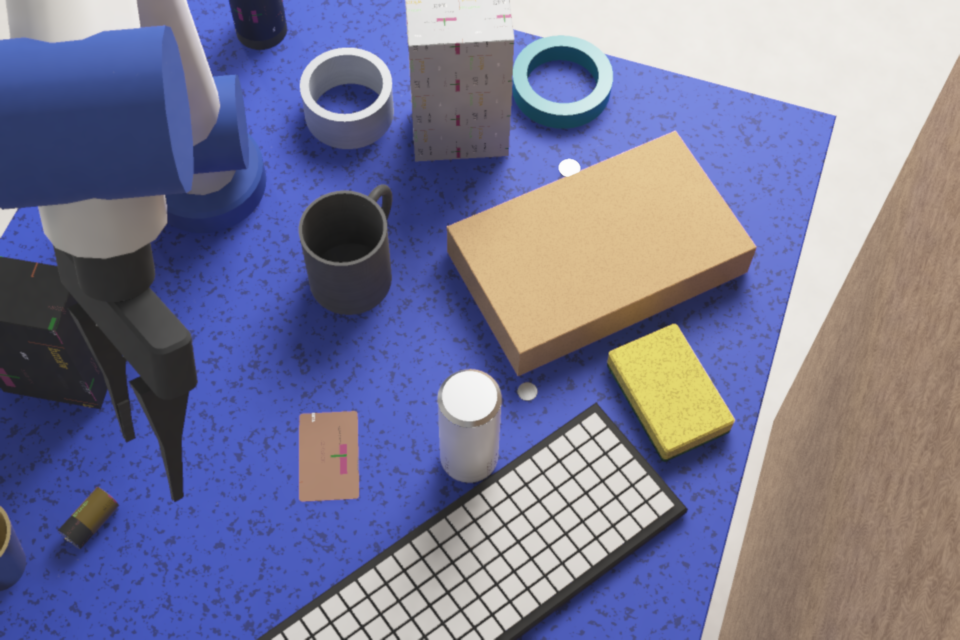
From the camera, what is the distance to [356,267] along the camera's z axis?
3.988 feet

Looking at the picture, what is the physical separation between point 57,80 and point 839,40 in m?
1.988

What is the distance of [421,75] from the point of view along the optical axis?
4.108 ft

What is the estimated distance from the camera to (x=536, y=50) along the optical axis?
4.640 ft

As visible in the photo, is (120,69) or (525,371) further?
(525,371)

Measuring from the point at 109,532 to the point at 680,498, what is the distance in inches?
20.10

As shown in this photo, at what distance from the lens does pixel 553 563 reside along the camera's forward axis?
1.160m

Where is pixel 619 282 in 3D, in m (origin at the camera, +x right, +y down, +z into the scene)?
(0.131, -0.035, 1.256)

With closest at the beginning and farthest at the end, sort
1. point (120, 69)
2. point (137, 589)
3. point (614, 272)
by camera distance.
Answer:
point (120, 69) < point (137, 589) < point (614, 272)

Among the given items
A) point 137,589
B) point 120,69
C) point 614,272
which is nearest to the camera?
point 120,69

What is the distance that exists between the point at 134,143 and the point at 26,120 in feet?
0.177

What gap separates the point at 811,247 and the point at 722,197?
91.4cm

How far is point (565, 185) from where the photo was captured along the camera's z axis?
130.6 cm

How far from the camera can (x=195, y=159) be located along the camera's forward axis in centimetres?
124.5

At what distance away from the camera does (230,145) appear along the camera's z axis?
1.237 metres

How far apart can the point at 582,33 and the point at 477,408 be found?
57.72 inches

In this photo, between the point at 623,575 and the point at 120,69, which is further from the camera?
the point at 623,575

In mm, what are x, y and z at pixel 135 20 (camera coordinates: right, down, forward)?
(-189, -164, 734)

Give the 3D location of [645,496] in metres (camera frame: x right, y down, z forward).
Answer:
(0.147, 0.157, 1.190)

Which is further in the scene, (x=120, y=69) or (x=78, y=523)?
(x=78, y=523)

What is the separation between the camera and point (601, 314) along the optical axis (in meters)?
1.239

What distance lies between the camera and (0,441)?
1.227 metres

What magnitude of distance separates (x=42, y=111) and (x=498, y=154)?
74.1 centimetres
